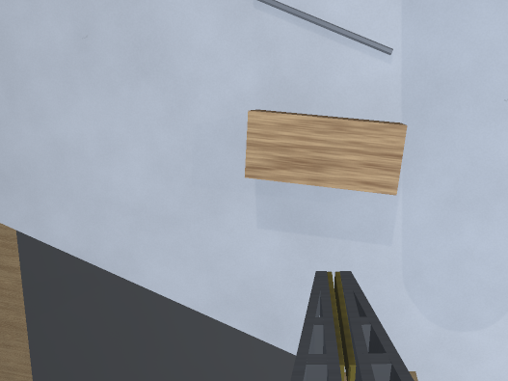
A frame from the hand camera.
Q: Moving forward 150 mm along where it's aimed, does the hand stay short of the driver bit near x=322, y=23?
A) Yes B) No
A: B
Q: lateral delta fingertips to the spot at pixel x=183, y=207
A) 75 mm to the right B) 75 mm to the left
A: B
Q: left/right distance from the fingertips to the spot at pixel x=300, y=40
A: 10 mm to the left.
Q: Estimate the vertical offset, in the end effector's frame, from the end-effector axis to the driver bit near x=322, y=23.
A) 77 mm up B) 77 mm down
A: A
